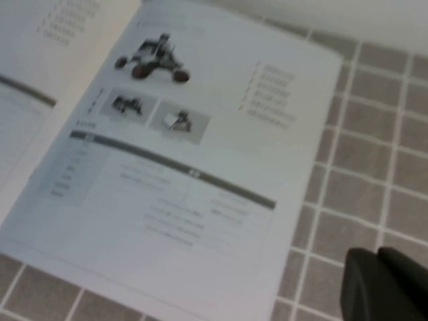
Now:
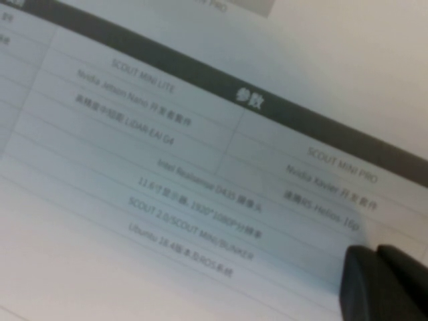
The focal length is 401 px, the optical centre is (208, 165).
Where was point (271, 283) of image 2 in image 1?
[202, 249]
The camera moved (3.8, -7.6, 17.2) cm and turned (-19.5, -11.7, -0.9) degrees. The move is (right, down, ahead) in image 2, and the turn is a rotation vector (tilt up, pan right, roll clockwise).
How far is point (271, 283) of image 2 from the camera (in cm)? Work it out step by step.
Match in image 1: (202, 249)
Lens distortion: small
Corrected for the turn = (202, 249) rotated by (19.5, 11.7, 0.9) degrees = (285, 111)
Parallax in y = 111 − 283 = -172 px
Pixels from centre = 111 − 165 = -54 px
Depth = (focal length × move down − pixels from centre × move ahead) ÷ parallax = (401 × (-7.6) − (-54) × 17.2) ÷ (-172) = (-3047.6 − (-928.8)) ÷ (-172) = -2118.8 ÷ (-172) = 12.3 cm
